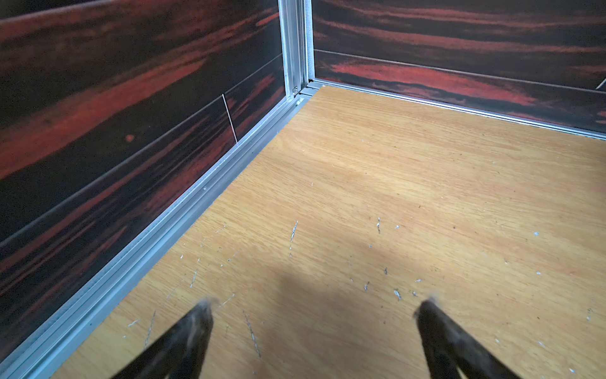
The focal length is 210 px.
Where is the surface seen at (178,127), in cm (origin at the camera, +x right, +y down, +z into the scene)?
(-16.7, -7.7, 27.4)

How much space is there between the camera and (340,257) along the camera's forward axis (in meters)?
0.199

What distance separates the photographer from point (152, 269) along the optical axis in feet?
0.648

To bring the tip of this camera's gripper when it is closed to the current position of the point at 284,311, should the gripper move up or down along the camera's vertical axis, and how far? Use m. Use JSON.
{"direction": "down", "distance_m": 0.041}

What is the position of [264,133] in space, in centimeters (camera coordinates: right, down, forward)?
(-7.2, -8.9, 35.6)

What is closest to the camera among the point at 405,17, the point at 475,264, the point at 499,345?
the point at 499,345

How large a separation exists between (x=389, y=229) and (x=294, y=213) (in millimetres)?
100

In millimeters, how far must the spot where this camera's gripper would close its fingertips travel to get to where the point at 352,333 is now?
89

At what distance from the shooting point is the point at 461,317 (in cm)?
16.4

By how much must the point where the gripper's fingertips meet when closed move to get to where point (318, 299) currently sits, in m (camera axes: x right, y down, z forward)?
(0.009, 0.034, 0.081)

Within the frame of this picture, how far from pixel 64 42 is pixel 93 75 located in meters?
0.024

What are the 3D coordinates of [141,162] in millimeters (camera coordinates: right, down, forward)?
(-195, -31, 248)

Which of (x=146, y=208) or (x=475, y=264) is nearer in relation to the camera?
(x=475, y=264)

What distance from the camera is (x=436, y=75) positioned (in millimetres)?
361

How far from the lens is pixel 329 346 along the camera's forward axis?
0.156 m

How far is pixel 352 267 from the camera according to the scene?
19.2 centimetres

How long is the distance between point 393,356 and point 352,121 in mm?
288

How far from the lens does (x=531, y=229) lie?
0.685 feet

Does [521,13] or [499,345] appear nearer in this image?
[499,345]

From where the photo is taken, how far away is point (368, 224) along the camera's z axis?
0.220m

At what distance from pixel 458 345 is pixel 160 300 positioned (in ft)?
0.694

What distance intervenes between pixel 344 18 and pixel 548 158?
0.355 meters

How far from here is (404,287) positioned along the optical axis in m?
0.179

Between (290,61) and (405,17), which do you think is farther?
(290,61)

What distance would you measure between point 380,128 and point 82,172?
358 millimetres

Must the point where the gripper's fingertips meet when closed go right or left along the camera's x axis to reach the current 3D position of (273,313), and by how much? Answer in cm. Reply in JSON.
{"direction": "left", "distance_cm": 2.7}

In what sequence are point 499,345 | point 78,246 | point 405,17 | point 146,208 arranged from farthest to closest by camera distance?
point 405,17 > point 146,208 > point 78,246 > point 499,345
